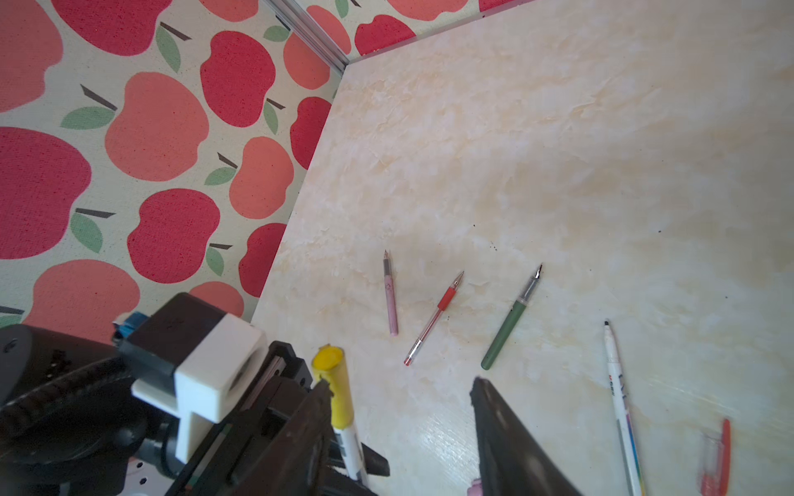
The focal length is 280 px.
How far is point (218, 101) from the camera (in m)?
0.587
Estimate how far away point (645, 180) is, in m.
0.271
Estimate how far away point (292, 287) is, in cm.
58.5
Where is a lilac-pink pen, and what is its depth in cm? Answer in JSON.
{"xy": [387, 262], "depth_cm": 43.7}
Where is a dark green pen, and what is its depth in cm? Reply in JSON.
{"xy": [522, 300], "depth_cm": 30.1}
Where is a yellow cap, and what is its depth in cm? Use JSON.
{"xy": [329, 367], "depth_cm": 10.1}
